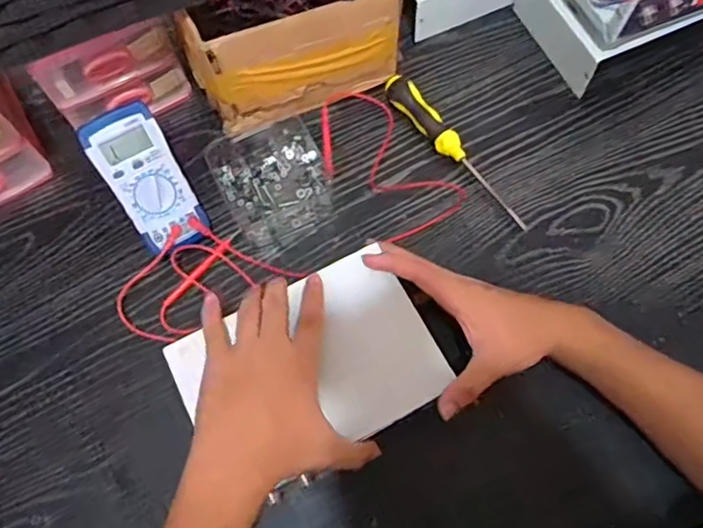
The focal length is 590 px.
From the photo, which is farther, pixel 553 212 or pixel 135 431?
pixel 553 212

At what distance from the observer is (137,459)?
1.725 feet

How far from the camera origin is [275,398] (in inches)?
16.73

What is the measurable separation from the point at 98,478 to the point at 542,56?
2.088 feet

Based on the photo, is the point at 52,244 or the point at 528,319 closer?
the point at 528,319

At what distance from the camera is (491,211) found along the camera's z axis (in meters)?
0.593

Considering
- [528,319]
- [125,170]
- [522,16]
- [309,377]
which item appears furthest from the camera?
[522,16]

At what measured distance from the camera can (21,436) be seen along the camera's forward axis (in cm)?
53.1

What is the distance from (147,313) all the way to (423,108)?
354 mm

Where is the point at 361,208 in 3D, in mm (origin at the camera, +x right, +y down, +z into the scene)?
(10, -57, 615)

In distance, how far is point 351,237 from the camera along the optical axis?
60.3 cm

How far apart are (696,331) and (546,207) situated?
18.3 cm

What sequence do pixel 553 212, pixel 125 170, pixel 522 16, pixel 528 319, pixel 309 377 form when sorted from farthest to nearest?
pixel 522 16, pixel 553 212, pixel 125 170, pixel 528 319, pixel 309 377

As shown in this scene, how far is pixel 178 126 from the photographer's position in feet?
2.205

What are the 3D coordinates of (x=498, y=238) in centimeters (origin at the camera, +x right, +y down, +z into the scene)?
(14.6, -2.5, 59.0)

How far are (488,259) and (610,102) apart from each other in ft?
0.744

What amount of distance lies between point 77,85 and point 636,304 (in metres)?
0.597

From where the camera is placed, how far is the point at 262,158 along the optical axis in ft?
2.058

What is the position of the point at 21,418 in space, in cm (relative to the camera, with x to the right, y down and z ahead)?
(-30.1, 14.1, 53.6)

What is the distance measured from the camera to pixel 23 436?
0.531 m

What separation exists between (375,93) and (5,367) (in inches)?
18.15

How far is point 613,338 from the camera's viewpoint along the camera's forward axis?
483mm

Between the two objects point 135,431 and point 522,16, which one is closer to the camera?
point 135,431
